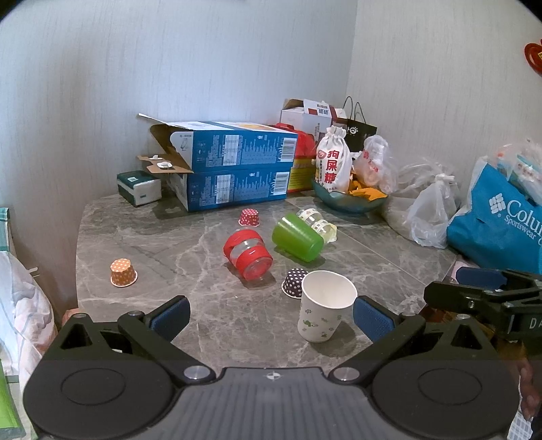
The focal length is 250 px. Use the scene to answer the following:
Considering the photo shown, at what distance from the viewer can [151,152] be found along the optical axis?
2.277 ft

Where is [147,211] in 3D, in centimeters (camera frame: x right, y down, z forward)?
(-31.7, -7.6, 59.3)

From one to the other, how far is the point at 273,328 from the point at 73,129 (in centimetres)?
72.8

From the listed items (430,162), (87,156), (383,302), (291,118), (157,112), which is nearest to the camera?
(383,302)

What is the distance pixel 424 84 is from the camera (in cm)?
74.6

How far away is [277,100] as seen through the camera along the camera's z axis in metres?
0.874

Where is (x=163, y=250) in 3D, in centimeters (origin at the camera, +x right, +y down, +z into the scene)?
(-20.8, 1.9, 45.7)

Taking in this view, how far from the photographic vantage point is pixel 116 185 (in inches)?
26.30

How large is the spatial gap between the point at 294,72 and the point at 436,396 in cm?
107.7

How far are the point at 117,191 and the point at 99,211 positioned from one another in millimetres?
141

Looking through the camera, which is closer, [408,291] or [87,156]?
[408,291]

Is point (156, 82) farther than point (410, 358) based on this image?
Yes

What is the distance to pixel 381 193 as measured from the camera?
65.9 centimetres

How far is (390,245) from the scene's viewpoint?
585 mm

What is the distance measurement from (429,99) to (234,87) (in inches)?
30.44

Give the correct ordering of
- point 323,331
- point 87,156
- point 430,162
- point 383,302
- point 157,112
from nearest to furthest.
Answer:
point 323,331, point 383,302, point 87,156, point 157,112, point 430,162

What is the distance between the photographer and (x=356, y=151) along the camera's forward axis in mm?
1009

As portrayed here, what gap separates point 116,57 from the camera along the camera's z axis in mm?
468

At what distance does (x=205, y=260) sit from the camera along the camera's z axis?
0.447 metres

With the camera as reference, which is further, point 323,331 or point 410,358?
point 323,331

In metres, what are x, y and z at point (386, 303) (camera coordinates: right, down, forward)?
(0.203, 0.110, 0.401)

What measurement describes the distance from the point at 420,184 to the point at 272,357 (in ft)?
2.296

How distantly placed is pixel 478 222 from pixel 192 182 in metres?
0.757
